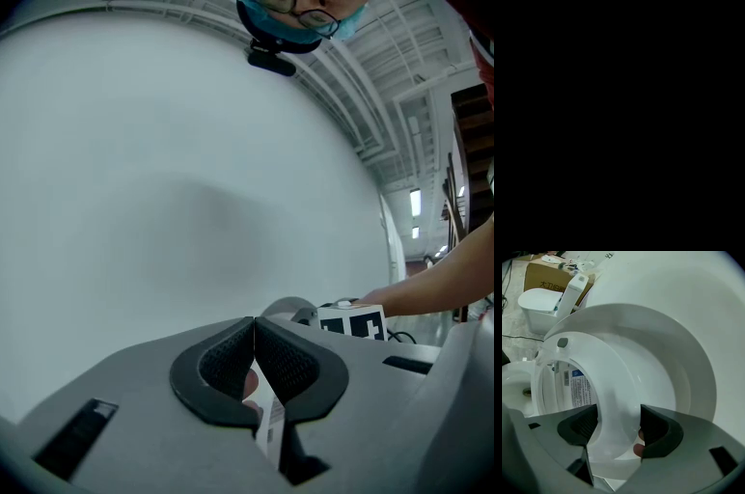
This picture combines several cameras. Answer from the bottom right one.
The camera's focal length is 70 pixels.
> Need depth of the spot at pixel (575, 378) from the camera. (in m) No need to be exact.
Depth: 0.17 m.
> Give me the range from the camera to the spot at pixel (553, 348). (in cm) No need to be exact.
10 cm from the camera.
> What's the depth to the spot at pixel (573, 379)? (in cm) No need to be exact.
The depth is 17 cm.
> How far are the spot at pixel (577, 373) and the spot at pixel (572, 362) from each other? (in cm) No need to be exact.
About 9 cm.
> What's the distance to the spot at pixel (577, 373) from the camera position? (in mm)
167 mm, roughly.
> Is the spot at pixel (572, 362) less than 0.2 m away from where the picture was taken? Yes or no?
yes
